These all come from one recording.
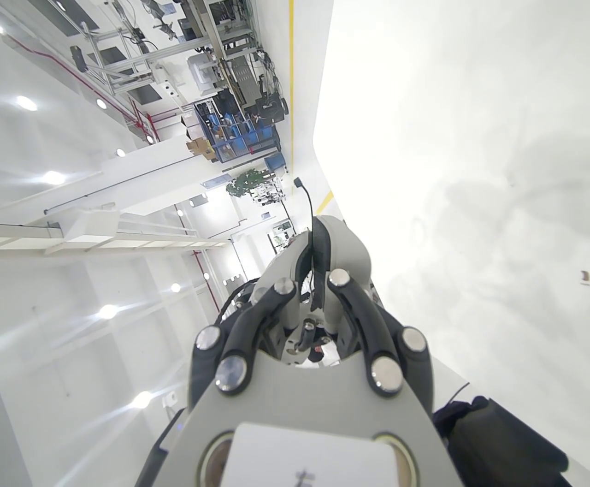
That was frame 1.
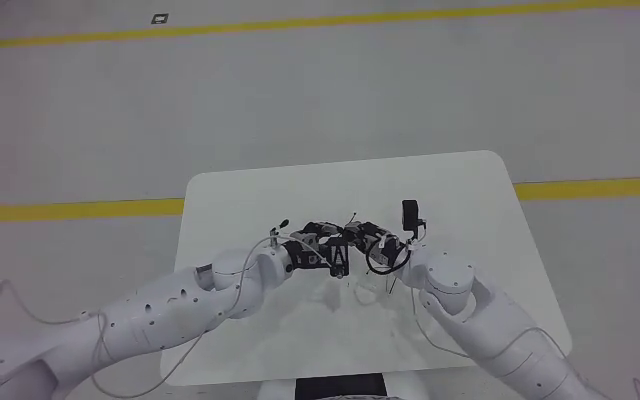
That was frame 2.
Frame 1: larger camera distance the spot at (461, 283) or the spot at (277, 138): The spot at (277, 138).
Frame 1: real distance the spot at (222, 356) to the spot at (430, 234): 0.281 m.
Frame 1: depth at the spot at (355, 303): 0.076 m.
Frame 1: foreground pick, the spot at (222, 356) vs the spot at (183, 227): The spot at (222, 356).
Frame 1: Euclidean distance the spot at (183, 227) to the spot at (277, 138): 4.037 m.
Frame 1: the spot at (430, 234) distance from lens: 0.273 m.
